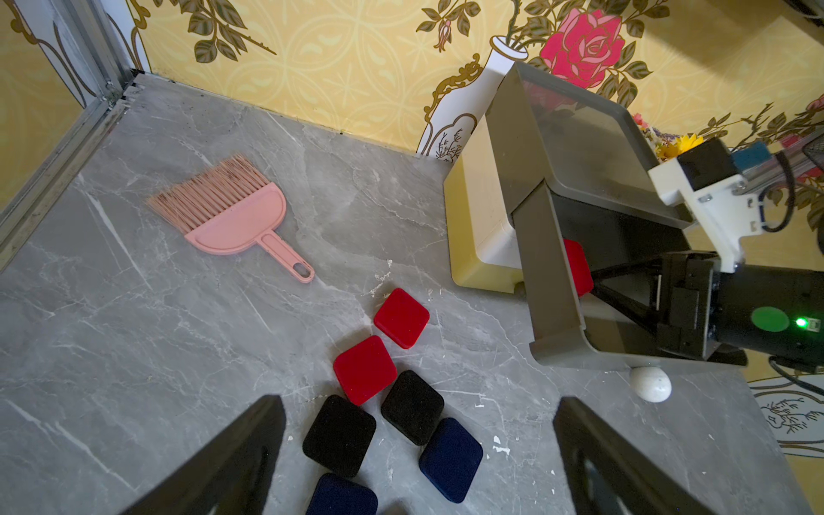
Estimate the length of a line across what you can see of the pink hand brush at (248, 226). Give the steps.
Physical size ≈ 19.1 cm
Edges: (192, 177), (309, 281)
Size in the image = √((309 - 192)² + (281 - 177)²) = 157 px
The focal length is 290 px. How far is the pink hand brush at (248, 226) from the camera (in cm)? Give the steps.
Distance = focal length · physical size / size in the image = 290 · 19.1 / 157 = 35.3 cm
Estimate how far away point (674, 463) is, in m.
0.422
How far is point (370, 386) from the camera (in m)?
0.309
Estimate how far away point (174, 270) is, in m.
0.314
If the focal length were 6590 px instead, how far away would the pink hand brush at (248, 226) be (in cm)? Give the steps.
Distance = focal length · physical size / size in the image = 6590 · 19.1 / 157 = 801.7 cm
